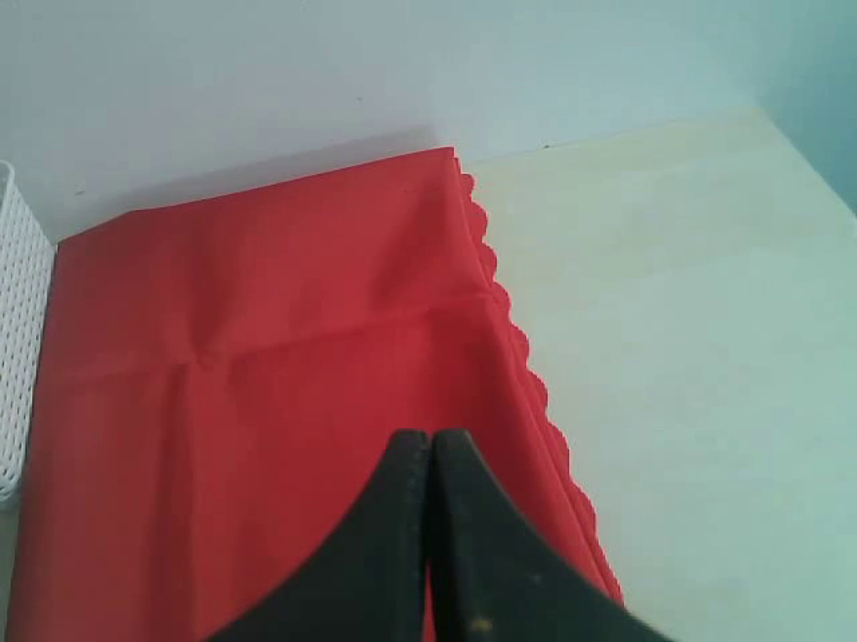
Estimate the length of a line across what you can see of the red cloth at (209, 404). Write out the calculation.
True size ≈ 29.9 cm
Edge pixels: (34, 421), (529, 374)
Size in the image = √((529 − 34)² + (421 − 374)²) = 497 px
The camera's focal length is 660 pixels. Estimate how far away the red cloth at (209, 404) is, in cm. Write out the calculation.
Depth = focal length × true size / size in the image = 660 × 29.9 / 497 = 39.7 cm
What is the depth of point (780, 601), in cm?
33.5
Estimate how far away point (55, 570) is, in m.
0.35
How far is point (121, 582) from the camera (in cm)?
34.6
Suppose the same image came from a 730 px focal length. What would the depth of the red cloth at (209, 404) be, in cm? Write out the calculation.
Depth = focal length × true size / size in the image = 730 × 29.9 / 497 = 43.9 cm
